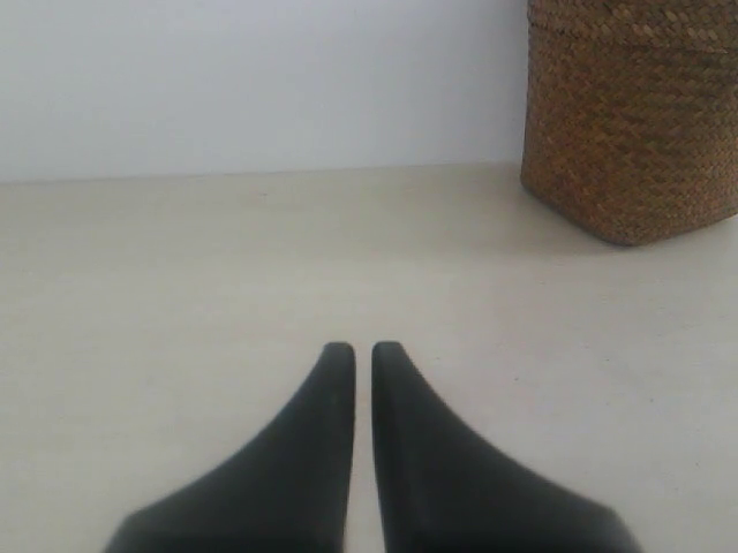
Say the depth of pixel column 95, row 372. Report lengths in centimetres. Number only. -> 39.2
For pixel column 29, row 144 and pixel column 52, row 440, how much farther from the camera is the first? Report lengths in centimetres. Number only. -> 29.8
How far away does pixel column 127, row 271 sit from the point where this was shot? Report lengths in centimetres. Number only. -> 49.9
What's the depth to pixel column 177, row 320? Report lengths in centimetres. Number only. -> 43.8
